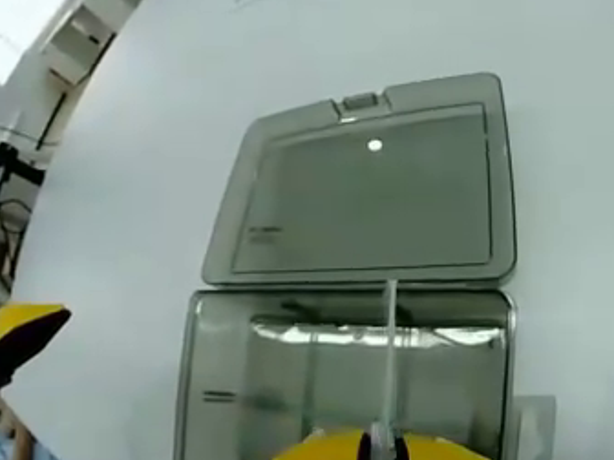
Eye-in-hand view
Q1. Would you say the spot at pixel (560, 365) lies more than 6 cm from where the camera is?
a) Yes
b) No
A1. a

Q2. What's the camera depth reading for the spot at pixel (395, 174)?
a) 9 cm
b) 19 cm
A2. b

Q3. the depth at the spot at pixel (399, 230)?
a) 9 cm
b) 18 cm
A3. b

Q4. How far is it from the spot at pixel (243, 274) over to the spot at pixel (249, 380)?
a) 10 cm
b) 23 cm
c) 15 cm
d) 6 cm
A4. d

